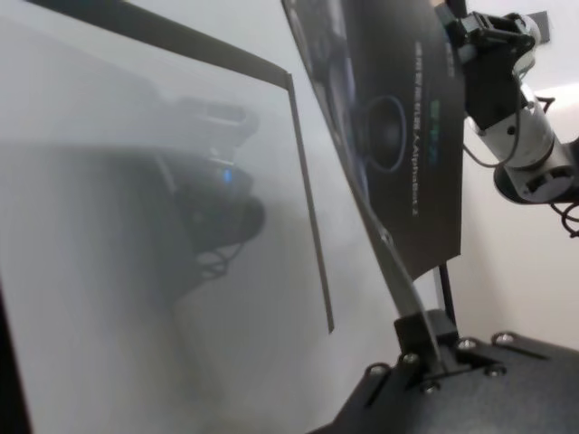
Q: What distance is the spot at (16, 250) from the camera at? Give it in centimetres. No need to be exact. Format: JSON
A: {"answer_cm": 16}
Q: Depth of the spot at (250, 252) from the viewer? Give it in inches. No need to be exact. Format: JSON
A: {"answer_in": 13}
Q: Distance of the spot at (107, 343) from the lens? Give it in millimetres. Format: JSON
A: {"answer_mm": 194}
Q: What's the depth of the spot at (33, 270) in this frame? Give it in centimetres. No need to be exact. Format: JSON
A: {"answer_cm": 17}
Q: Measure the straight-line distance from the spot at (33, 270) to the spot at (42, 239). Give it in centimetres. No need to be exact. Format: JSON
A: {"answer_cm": 1}
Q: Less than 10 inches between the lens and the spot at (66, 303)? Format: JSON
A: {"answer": true}
